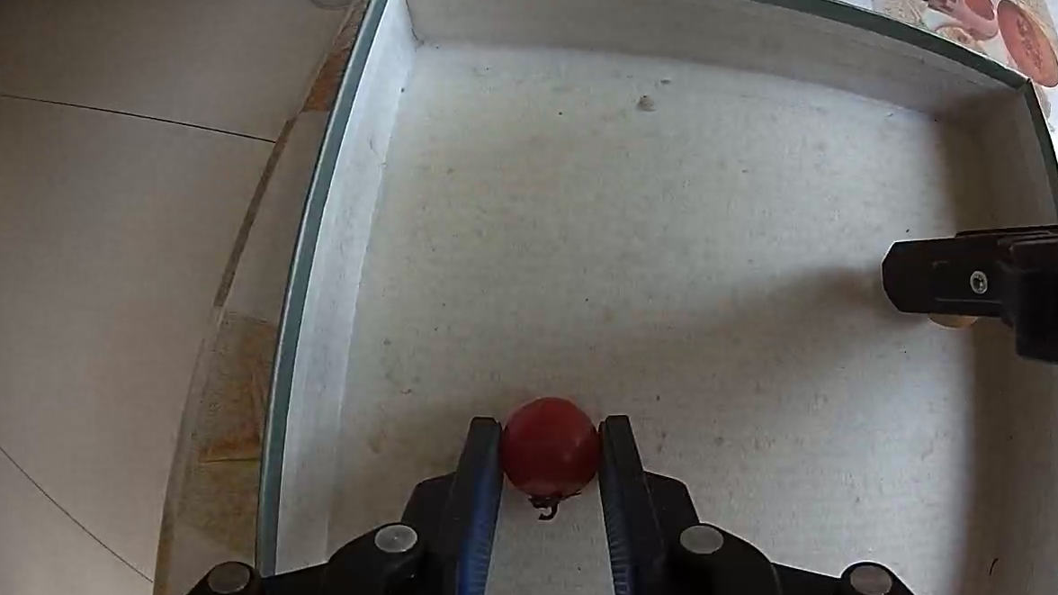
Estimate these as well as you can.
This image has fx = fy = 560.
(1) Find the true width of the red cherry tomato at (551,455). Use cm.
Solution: I'd estimate 2 centimetres.
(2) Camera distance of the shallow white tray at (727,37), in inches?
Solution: The camera is 6 inches from the shallow white tray at (727,37).
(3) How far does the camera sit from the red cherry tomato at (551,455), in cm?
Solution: The depth is 11 centimetres.
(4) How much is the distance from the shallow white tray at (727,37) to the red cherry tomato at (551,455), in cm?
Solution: They're about 12 centimetres apart.
